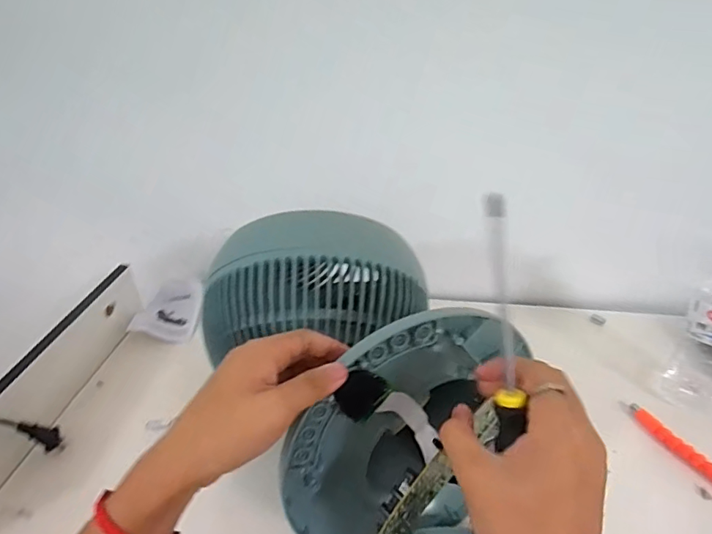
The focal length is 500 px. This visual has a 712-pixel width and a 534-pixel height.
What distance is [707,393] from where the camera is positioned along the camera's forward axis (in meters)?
0.580

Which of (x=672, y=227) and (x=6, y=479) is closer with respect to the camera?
(x=6, y=479)

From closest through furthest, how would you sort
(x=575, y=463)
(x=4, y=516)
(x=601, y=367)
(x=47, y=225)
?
(x=575, y=463) < (x=4, y=516) < (x=601, y=367) < (x=47, y=225)

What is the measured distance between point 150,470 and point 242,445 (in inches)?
2.18

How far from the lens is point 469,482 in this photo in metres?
0.296

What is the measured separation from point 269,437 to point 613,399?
48.6 cm

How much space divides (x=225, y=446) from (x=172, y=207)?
667mm

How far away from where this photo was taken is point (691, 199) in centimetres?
82.4

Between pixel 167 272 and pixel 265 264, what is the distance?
1.735 ft

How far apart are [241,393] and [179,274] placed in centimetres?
68.0

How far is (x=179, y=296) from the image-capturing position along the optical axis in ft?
2.669

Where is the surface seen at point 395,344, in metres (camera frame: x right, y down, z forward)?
(0.029, 0.059, 0.377)

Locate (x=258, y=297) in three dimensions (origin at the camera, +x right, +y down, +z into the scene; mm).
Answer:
(-92, 29, 463)

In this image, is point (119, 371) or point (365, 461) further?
point (119, 371)

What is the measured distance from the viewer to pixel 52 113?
0.706 m

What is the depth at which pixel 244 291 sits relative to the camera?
471 millimetres

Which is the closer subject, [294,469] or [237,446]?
[237,446]

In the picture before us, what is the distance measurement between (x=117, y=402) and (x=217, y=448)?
1.377 feet

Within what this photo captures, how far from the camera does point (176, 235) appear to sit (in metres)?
0.906

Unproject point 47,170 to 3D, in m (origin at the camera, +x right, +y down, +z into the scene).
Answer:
(-0.459, -0.143, 0.736)

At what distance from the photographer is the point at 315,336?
0.374 metres

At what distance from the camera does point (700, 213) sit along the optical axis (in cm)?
82.4

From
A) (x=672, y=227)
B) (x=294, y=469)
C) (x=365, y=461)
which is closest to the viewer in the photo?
(x=294, y=469)
